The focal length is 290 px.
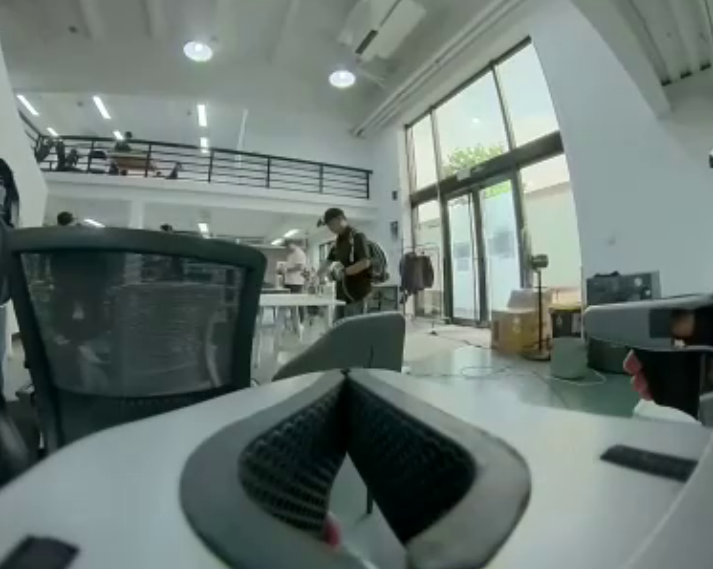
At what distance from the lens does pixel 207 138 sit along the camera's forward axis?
438.6 cm

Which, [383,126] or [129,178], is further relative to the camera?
[383,126]

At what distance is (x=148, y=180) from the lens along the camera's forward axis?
154.93 inches

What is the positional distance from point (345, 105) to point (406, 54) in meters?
1.713

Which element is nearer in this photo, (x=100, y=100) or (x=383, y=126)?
(x=100, y=100)

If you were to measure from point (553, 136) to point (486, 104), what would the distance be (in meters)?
1.375

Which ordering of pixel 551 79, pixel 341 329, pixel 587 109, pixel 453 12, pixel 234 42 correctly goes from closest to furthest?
pixel 341 329
pixel 587 109
pixel 551 79
pixel 453 12
pixel 234 42

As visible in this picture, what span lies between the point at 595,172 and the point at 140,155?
664.6 cm

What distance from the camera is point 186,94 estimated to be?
12.427 ft

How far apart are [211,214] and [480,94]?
201.93 inches

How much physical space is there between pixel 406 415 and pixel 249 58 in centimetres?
617.9

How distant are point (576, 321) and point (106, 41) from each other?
26.046 feet

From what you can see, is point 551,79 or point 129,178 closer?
point 551,79

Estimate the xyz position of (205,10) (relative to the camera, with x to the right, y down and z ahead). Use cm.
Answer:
(-234.9, -420.9, 288.9)

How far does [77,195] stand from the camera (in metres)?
3.406

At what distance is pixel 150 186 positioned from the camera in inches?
156.44

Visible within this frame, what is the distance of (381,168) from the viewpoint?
227.21 inches

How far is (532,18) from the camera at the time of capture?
2.600 m

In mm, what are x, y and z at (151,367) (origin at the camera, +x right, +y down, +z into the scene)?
(-382, 172, 476)

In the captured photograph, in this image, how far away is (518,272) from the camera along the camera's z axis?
381.2 centimetres

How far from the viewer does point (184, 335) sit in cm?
49.2

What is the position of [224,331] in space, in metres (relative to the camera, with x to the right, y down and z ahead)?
(-0.259, 0.099, 0.544)

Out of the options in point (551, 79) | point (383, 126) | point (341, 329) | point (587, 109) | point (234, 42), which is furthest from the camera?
point (383, 126)
